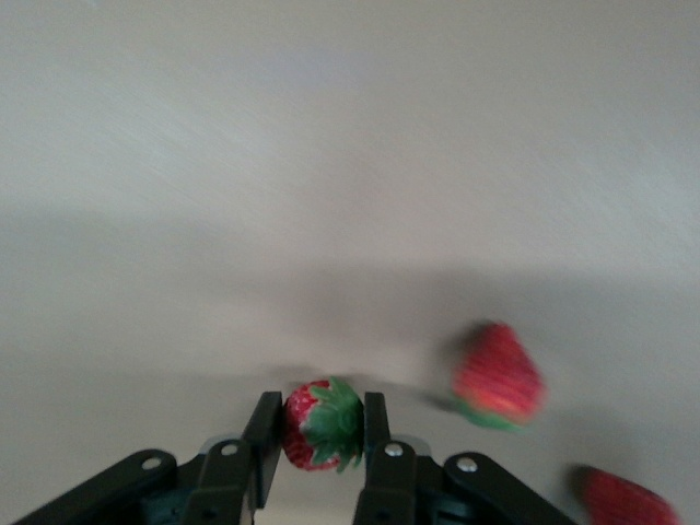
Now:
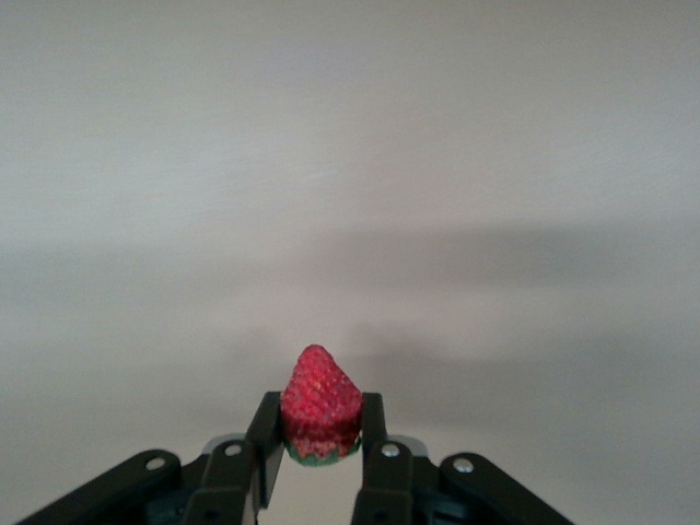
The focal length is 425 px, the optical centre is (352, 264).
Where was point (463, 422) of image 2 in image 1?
[204, 346]
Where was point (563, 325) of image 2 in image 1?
[342, 241]
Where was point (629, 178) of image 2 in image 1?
[444, 68]
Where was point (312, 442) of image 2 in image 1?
moved
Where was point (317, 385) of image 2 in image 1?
moved
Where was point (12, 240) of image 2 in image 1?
out of view
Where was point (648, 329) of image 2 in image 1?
[445, 265]
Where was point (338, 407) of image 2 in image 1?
moved
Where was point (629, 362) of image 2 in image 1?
[417, 303]
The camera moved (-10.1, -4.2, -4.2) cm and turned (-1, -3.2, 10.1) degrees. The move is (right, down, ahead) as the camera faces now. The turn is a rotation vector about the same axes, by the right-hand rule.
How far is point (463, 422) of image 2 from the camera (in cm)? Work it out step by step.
In image 1: (204, 346)
Lens distortion: small
Corrected for the turn = (204, 346) rotated by (1, 3.2, -10.1) degrees = (246, 359)
Parallax in x = 246 - 463 = -217 px
Pixels from centre = 246 - 352 = -106 px
Depth = (focal length * move right - pixels from centre * move ahead) / parallax = (425 * (-10.1) - (-106) * (-4.2)) / (-217) = (-4292.5 - 445.2) / (-217) = -4737.7 / (-217) = 21.8 cm
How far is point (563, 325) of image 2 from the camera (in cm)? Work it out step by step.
In image 1: (342, 241)
Lens distortion: small
Corrected for the turn = (342, 241) rotated by (1, 3.2, -10.1) degrees = (361, 234)
Parallax in x = 361 - 563 = -202 px
Pixels from centre = 361 - 352 = 9 px
Depth = (focal length * move right - pixels from centre * move ahead) / parallax = (425 * (-10.1) - 9 * (-4.2)) / (-202) = (-4292.5 - (-37.8)) / (-202) = -4254.7 / (-202) = 21.1 cm
